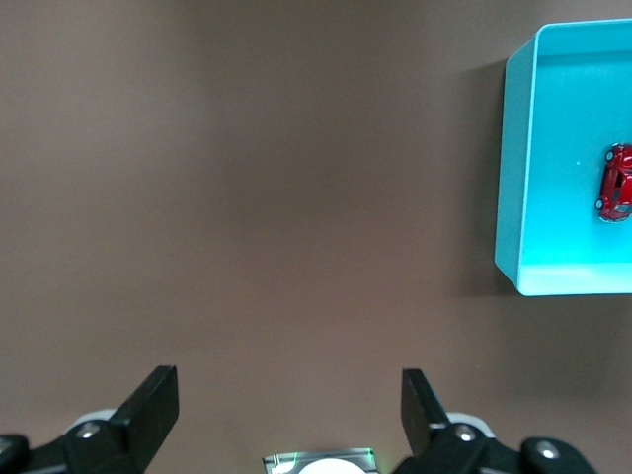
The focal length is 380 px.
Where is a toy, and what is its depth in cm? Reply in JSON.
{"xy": [617, 182], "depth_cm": 52.7}
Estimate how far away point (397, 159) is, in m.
0.559
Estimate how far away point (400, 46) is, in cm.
52.4
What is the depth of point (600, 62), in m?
0.518
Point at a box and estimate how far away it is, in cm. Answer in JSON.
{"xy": [518, 168], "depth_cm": 48.1}
